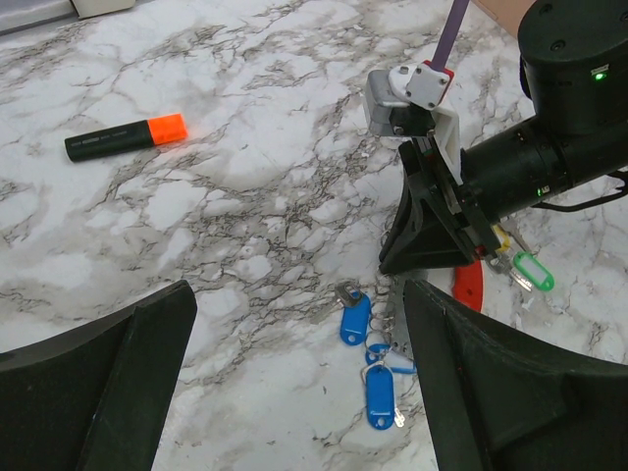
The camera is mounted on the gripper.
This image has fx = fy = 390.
1. Planning a pinch grasp on the orange-capped black marker: how wide is it?
A) 0.3 centimeters B) 0.6 centimeters C) 1.1 centimeters D) 2.3 centimeters
D
2. Let me know the depth of the green-tagged key.
A) 117.2 centimeters B) 38.9 centimeters C) 203.4 centimeters D) 67.6 centimeters
B
3. depth from camera for the orange-capped black marker
A) 35.0 centimeters B) 128.2 centimeters C) 245.5 centimeters D) 66.9 centimeters
A
4. The orange-capped black marker — real length?
A) 1.1 centimeters B) 5.0 centimeters C) 2.3 centimeters D) 10.6 centimeters
D
